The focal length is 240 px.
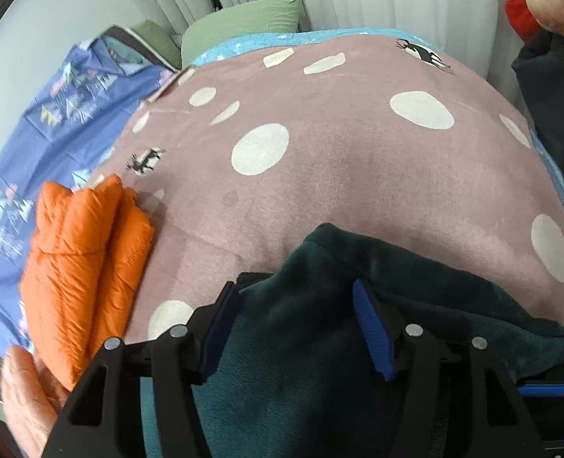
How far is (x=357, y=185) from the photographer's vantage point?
187 millimetres

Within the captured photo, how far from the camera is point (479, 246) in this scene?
136 millimetres

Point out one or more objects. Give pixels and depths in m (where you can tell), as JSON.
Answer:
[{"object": "dark green fleece garment", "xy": [312, 366], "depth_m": 0.105}, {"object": "pink spotted bedspread", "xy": [351, 172], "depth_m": 0.194}, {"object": "blue patterned sheet", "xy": [40, 141]}, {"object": "peach quilted garment", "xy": [25, 397]}]

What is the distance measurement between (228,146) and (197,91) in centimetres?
33.6

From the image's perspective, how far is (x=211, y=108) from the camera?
0.397 metres

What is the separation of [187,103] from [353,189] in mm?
467

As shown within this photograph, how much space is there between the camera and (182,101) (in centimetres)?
47.6

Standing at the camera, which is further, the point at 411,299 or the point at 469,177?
the point at 469,177

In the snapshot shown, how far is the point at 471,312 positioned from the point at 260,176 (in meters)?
0.204

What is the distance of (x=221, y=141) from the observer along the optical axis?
285 mm

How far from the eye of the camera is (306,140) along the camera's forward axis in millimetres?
226

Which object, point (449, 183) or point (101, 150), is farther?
point (101, 150)

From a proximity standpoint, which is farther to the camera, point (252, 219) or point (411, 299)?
point (252, 219)

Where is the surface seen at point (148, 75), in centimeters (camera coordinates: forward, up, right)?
(70.7, 61.2, -55.0)

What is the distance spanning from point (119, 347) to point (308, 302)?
0.094 m

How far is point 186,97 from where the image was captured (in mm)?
480

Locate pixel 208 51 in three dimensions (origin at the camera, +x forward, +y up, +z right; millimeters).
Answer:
(572, 553, -239)

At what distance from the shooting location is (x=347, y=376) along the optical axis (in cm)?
9.8
